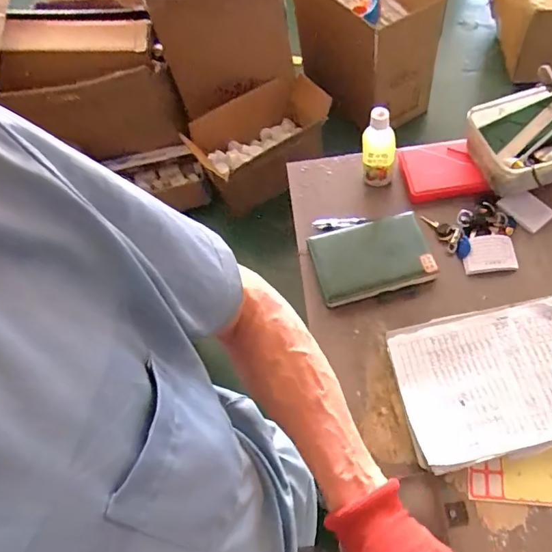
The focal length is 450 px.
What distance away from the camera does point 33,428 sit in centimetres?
20.5

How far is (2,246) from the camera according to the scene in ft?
0.76

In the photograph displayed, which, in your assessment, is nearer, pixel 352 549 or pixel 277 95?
pixel 352 549

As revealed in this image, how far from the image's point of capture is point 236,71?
1.68 metres

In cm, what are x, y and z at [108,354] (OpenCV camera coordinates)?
(-8.4, 4.3, 25.1)

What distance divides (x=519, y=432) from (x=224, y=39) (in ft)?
5.01

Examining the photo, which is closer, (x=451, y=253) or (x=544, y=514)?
(x=544, y=514)

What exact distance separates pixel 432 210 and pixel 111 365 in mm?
742

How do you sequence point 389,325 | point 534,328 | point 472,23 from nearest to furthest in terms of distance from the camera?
point 534,328 < point 389,325 < point 472,23

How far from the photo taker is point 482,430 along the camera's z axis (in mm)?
603

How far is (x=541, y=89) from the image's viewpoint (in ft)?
2.57

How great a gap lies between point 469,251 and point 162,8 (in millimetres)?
1304

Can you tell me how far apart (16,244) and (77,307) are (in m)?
0.04

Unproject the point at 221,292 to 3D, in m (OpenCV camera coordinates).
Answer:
(-0.039, 0.014, 0.366)

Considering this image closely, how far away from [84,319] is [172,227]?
10.8 centimetres

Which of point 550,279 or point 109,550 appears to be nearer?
point 109,550

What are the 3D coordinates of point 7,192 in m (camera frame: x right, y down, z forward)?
(-0.117, -0.035, 0.237)

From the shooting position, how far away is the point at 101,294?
26.0 cm

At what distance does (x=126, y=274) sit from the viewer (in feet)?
0.90

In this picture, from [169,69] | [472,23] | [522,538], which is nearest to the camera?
[522,538]

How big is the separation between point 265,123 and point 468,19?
3.204ft

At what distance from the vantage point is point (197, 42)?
1.65 meters

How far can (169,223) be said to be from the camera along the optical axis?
1.103ft
